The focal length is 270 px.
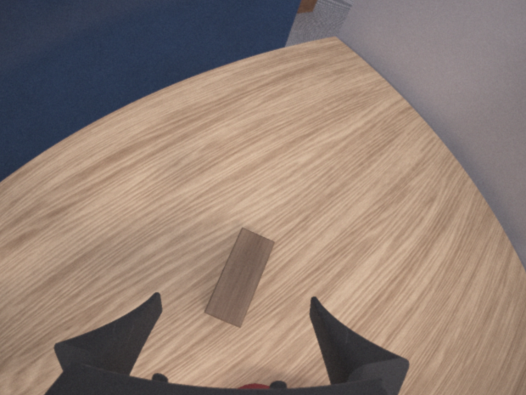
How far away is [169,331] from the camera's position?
0.205 m

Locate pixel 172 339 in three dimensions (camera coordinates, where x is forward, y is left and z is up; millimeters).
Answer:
(202, 77, -122)

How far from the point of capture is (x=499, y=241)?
1.104ft

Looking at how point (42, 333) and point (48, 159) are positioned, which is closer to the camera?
point (42, 333)

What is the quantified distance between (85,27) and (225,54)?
0.943 feet

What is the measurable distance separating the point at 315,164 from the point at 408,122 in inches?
8.19

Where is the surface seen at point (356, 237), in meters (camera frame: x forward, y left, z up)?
(0.280, -0.101, -0.043)

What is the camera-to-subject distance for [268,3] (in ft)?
1.393

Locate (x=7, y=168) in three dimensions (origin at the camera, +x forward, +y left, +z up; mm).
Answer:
(309, 428, 48)

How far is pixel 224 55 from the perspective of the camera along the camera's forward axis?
0.483 metres

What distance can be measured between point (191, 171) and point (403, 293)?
0.268 meters

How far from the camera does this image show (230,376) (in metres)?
0.199

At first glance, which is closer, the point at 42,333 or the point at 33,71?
the point at 42,333

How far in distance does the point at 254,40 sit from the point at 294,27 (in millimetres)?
2002

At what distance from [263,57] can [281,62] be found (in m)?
0.029

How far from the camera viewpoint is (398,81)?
0.428 m

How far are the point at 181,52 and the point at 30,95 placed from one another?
261mm

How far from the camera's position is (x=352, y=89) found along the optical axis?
0.383 m

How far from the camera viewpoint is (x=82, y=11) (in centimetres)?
22.9

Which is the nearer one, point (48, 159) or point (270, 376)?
point (270, 376)

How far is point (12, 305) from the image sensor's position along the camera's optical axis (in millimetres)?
170
